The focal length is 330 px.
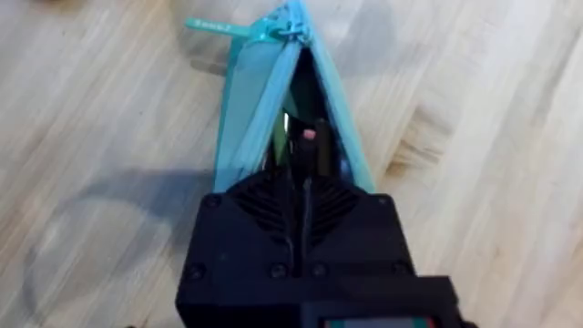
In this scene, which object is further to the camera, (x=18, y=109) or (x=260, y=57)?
(x=18, y=109)

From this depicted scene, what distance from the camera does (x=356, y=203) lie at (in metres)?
0.16

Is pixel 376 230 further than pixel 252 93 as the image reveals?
No

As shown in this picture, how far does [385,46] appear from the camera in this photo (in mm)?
310

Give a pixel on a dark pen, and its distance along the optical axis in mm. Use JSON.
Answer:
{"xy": [309, 147], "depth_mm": 184}

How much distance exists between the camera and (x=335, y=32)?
0.30 m

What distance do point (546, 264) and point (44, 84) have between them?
486 millimetres

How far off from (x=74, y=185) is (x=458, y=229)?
1.094ft

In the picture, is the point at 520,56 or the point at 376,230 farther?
the point at 520,56

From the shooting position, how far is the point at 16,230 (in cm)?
23.3

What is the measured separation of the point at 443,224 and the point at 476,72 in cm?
15.7

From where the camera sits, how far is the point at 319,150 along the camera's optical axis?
0.19 meters

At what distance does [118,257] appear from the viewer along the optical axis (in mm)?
249

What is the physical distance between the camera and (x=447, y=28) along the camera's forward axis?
32.8cm

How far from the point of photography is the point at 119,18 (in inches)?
10.03

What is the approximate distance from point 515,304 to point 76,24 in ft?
1.53

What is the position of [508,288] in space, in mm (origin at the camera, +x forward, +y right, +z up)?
(336, 216, -130)

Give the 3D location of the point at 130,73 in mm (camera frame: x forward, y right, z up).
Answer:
(255, -126, 66)
